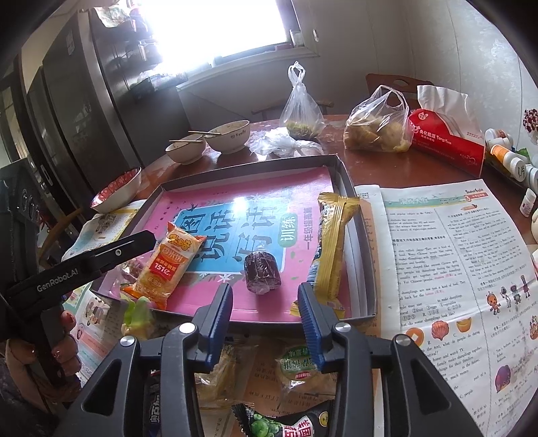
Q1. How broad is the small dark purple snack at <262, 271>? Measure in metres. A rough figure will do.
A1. My estimate is 0.03 metres.

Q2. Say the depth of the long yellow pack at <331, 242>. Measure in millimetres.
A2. About 149 millimetres.

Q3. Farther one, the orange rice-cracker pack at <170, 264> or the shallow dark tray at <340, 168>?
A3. The shallow dark tray, I'd say.

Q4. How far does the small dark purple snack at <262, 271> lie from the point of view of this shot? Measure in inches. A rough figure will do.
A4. Roughly 6 inches.

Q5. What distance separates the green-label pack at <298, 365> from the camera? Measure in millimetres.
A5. It's roughly 113 millimetres from the lens.

